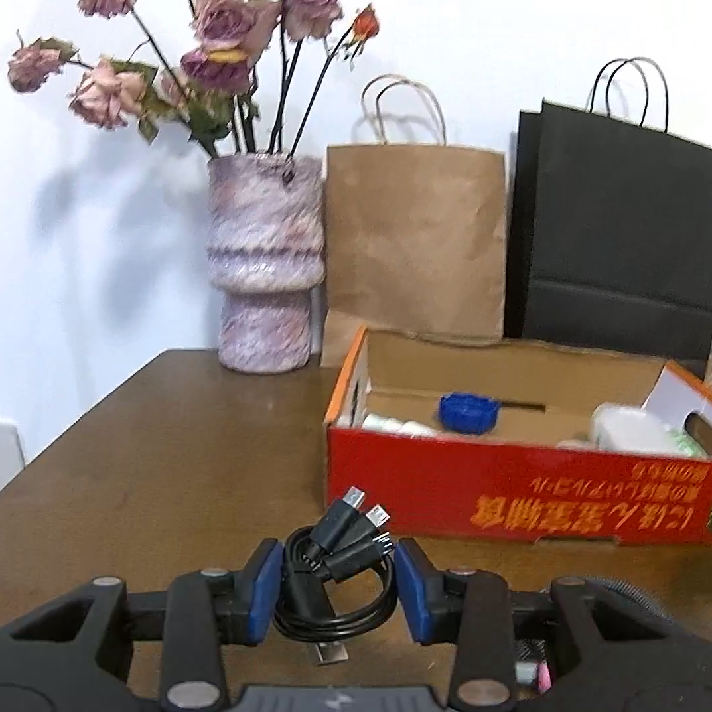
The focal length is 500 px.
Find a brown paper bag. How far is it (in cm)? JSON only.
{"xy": [415, 217], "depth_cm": 51.3}
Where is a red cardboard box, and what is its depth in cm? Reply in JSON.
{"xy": [507, 484], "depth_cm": 27.1}
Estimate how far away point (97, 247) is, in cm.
61.7
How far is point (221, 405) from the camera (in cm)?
47.4
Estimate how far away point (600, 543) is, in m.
0.286
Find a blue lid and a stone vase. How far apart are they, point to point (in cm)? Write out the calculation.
Blue lid: at (462, 412), depth: about 41.9 cm
Stone vase: at (267, 217), depth: about 46.6 cm
Gap in the image plane: about 26.8 cm
Depth gap = 46.6 - 41.9 = 4.7 cm
Distance = sqrt(gap in the image plane^2 + depth gap^2) = sqrt(26.8^2 + 4.7^2) = 27.2 cm
